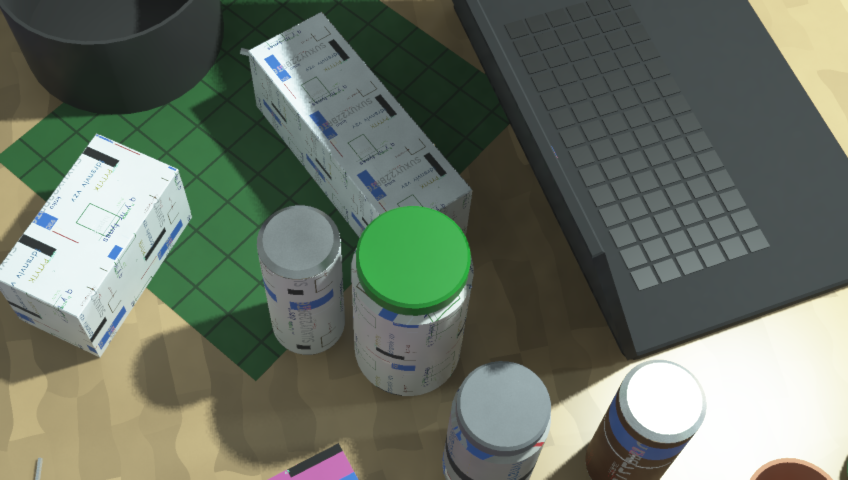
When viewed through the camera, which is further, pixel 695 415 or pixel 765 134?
pixel 765 134

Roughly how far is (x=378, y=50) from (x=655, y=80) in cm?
23.2

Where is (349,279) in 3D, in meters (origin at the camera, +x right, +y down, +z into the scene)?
(-0.056, 0.030, 0.865)

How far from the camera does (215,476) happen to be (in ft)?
2.596

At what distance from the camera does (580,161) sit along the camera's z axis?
90.7cm

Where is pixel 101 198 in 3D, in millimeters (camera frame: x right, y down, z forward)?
(-227, -29, 808)

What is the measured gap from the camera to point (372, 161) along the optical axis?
827 millimetres

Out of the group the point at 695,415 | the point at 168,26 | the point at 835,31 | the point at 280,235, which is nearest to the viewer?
the point at 695,415

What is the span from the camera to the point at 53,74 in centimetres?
89.2

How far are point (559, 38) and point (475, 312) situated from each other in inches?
10.16

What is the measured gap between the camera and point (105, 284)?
0.785 metres

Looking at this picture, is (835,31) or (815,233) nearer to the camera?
(815,233)

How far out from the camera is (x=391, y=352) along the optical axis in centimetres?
75.1

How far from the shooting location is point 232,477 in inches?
31.16

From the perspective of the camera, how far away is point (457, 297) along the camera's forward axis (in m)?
0.712

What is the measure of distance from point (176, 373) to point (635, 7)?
0.490 metres

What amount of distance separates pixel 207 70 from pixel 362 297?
1.063 ft
